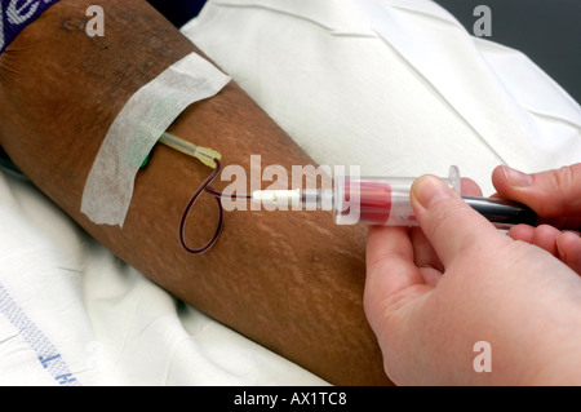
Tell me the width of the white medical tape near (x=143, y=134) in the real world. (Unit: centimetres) It measures about 2.5 centimetres.
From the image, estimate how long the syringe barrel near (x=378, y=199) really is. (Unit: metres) Maybe 0.060 metres.
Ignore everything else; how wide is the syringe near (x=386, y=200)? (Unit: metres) 0.022 metres or so.
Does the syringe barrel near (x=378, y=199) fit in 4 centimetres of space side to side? yes
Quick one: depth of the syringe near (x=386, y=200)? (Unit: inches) It's about 14.9 inches away.
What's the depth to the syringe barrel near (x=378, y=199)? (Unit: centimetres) Approximately 37.9 centimetres.
